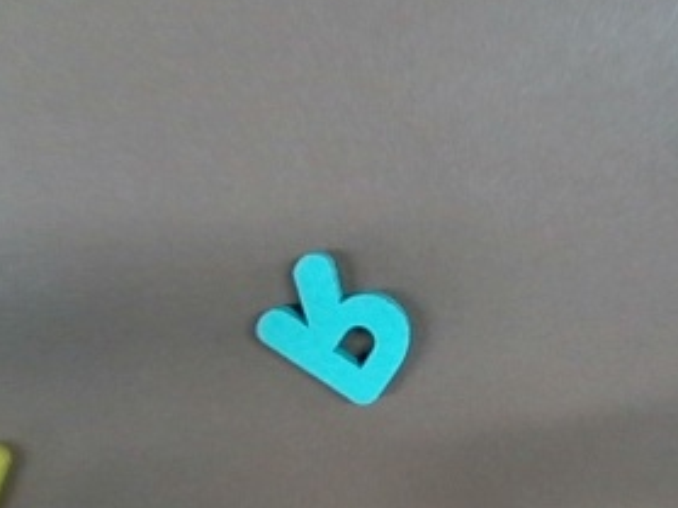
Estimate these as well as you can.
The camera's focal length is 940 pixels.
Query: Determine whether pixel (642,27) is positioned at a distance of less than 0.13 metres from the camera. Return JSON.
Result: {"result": false}
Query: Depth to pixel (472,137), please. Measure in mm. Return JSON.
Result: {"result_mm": 228}
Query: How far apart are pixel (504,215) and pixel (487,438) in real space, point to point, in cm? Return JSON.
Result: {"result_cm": 5.7}
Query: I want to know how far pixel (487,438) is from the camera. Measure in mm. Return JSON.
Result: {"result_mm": 235}
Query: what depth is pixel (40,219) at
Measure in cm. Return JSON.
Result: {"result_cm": 23.9}
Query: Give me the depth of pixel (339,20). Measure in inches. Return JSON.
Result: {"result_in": 9.0}
